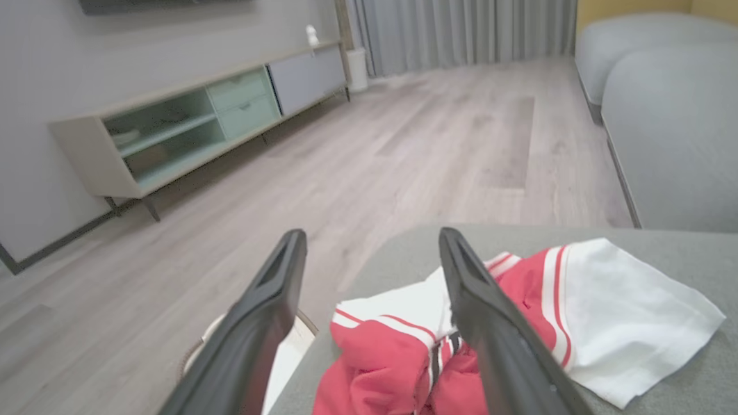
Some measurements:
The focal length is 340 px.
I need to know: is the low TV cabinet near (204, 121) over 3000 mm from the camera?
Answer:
nope
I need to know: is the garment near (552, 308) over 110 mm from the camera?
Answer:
yep
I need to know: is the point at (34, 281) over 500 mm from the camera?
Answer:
yep
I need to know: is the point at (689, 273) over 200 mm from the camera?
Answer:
yep
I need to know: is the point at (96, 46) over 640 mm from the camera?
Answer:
yep
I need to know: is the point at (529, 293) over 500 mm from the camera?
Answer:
nope
